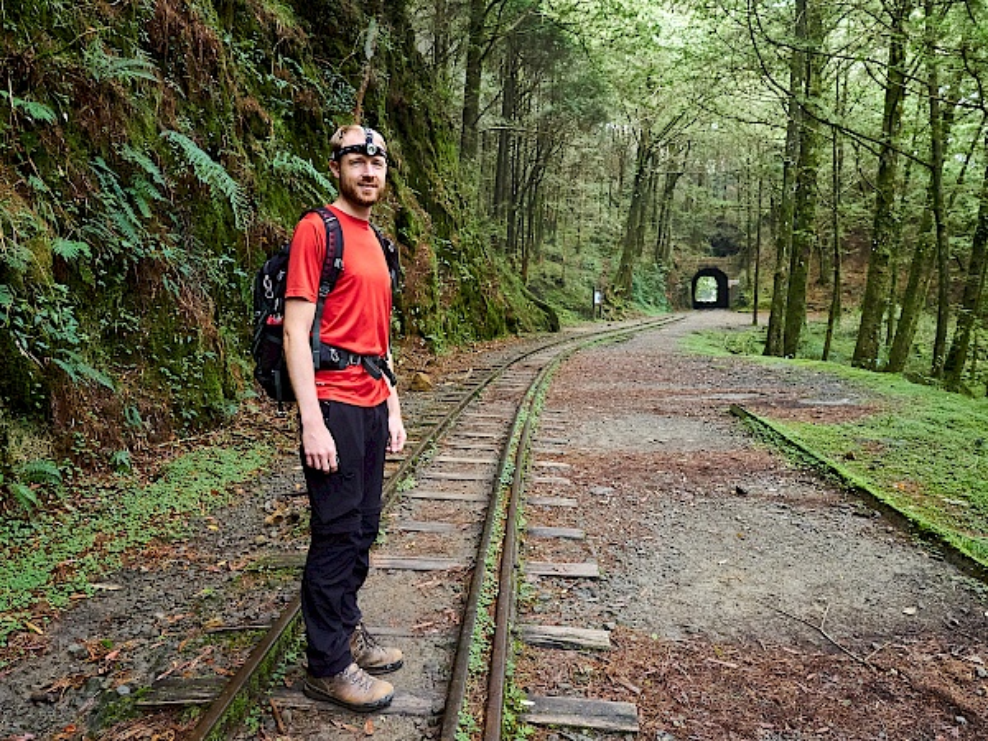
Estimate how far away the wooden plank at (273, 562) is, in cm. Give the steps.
Edge pixels: (248, 563), (305, 561)
True span ~ 35.9 cm
Apparent span = sqrt((305 - 248)**2 + (563 - 561)**2) = 57 px
Focal length ~ 720 px
Distance from the camera = focal length * true span / apparent span = 720 * 35.9 / 57 = 453.5 cm
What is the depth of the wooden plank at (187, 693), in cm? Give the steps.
Edge pixels: (141, 693), (222, 689)
True span ~ 34.7 cm
Apparent span = sqrt((222 - 141)**2 + (693 - 689)**2) = 81 px
Distance from the camera = focal length * true span / apparent span = 720 * 34.7 / 81 = 308.4 cm
